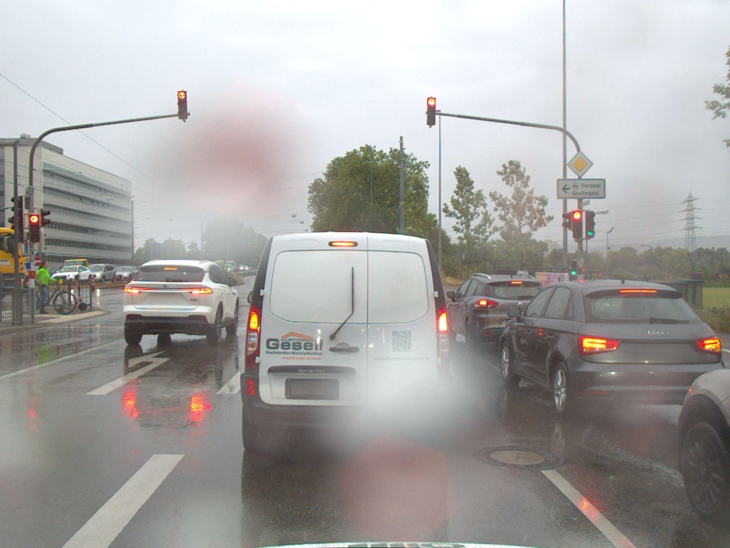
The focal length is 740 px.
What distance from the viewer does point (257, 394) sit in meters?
5.75

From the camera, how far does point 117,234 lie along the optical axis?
14.0 metres

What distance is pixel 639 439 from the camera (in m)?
7.13

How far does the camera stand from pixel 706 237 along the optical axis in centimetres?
2207

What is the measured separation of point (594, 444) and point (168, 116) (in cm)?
1872

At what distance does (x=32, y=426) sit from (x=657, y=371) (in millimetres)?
20244

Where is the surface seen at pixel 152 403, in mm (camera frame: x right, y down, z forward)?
(-4056, 2361, 14075)

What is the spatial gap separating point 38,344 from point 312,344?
64.9ft

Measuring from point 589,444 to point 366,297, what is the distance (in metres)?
2.95

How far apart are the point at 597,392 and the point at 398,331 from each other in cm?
257

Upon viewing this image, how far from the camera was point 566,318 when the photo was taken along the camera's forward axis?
7.61 meters

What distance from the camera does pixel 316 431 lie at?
5653 millimetres

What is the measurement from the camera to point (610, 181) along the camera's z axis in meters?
23.0

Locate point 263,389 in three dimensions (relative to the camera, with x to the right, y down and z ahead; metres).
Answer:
(-0.79, 0.86, 5.75)

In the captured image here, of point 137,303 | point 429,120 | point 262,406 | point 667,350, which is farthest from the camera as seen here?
point 429,120

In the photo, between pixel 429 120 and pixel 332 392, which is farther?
pixel 429 120

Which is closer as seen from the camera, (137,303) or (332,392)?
(332,392)

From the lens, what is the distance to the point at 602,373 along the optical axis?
7.24 meters

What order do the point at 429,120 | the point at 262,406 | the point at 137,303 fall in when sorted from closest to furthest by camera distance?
1. the point at 262,406
2. the point at 137,303
3. the point at 429,120

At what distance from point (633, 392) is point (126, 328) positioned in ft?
32.8

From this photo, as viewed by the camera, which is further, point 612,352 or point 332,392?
point 612,352

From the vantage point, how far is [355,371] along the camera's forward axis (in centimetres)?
572

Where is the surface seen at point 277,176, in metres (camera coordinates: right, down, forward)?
(-0.69, -0.73, 5.76)
